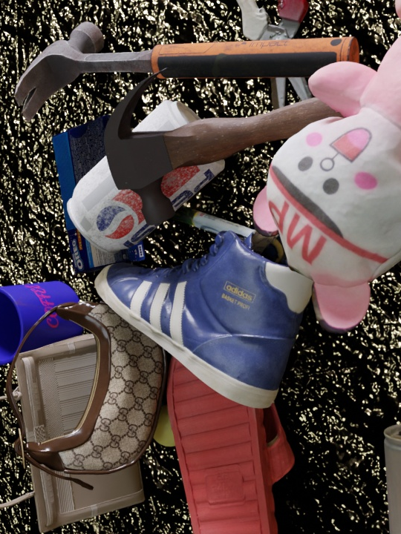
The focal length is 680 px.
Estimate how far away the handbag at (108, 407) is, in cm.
62.5
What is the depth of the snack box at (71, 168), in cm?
70.0
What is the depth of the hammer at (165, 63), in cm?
58.0
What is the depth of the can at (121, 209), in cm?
61.2
